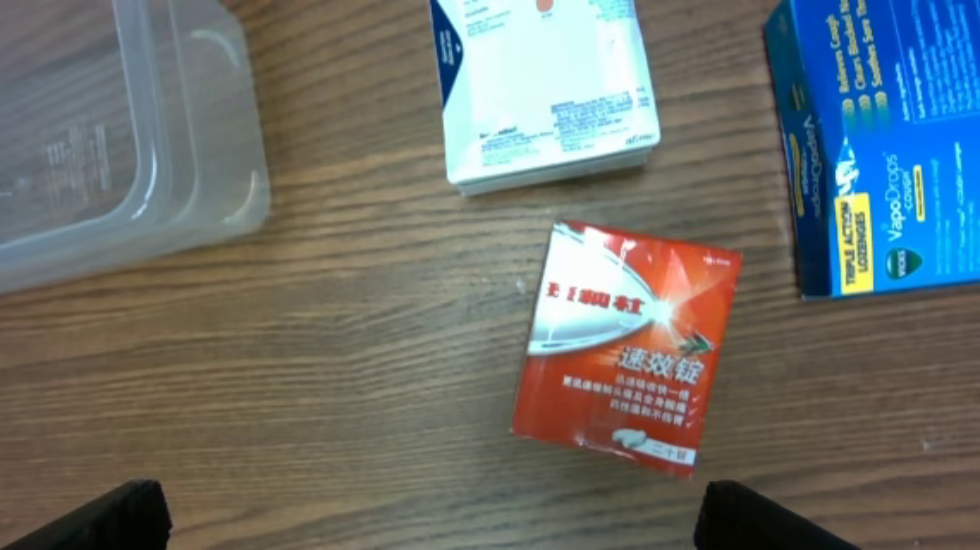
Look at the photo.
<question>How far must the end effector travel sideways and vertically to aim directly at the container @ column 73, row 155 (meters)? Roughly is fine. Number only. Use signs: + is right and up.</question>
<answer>(-0.20, 0.02)</answer>
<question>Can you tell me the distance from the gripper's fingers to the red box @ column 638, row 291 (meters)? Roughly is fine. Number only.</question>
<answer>0.15</answer>
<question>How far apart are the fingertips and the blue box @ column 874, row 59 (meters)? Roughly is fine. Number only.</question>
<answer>0.22</answer>
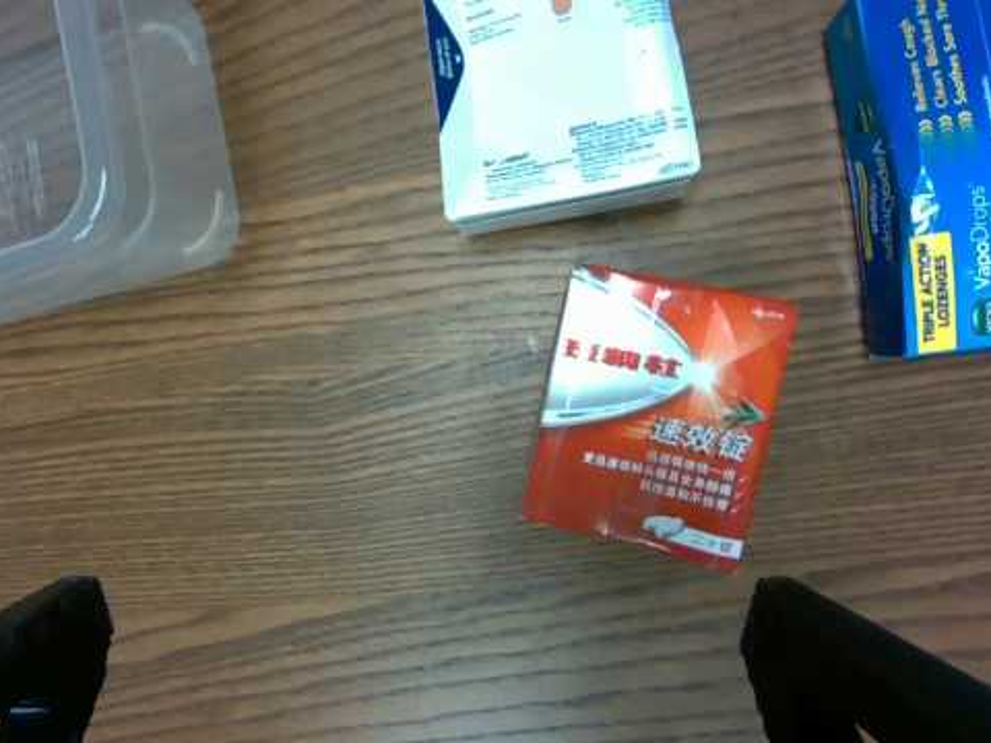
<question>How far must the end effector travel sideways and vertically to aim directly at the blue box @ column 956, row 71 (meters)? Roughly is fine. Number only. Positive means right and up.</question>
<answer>(0.15, 0.07)</answer>
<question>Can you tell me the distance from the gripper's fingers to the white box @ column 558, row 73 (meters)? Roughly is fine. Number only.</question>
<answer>0.18</answer>
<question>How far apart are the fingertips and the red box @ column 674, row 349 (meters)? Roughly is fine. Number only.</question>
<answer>0.15</answer>
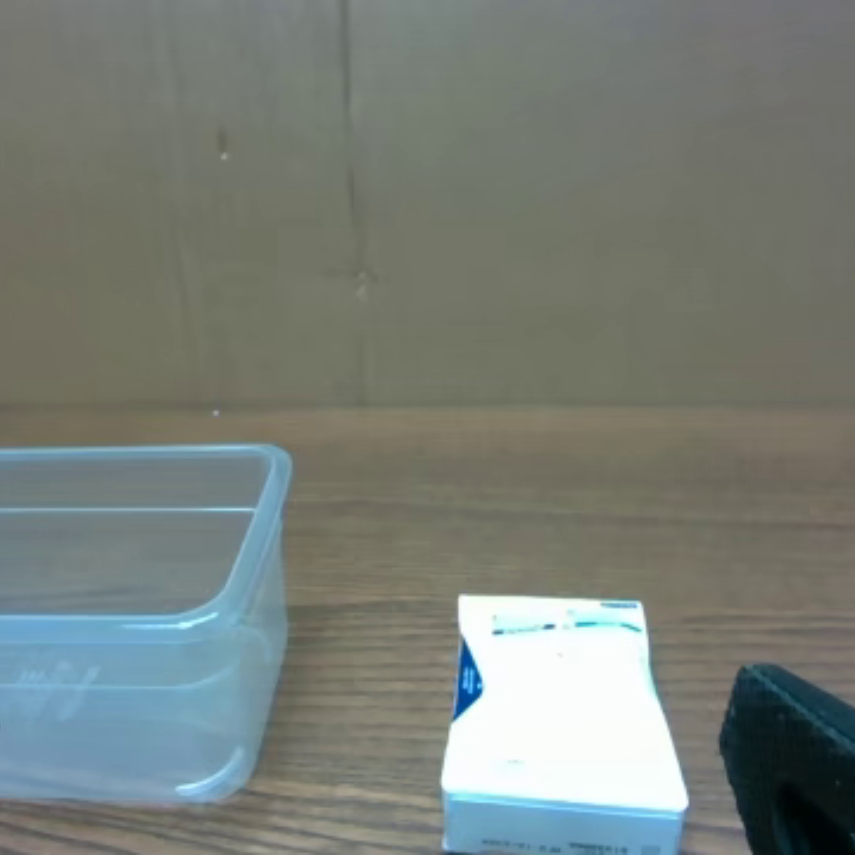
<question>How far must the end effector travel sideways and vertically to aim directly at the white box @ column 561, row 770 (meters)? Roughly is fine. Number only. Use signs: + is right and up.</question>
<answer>(0.07, -0.14)</answer>
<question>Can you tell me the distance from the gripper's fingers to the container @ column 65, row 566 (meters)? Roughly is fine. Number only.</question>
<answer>0.35</answer>
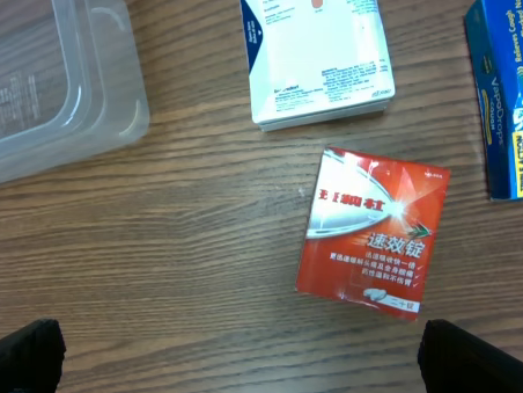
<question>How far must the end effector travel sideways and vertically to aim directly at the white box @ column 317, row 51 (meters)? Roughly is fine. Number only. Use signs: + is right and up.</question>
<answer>(0.04, 0.06)</answer>
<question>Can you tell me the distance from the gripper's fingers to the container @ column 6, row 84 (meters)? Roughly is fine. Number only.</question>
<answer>0.31</answer>
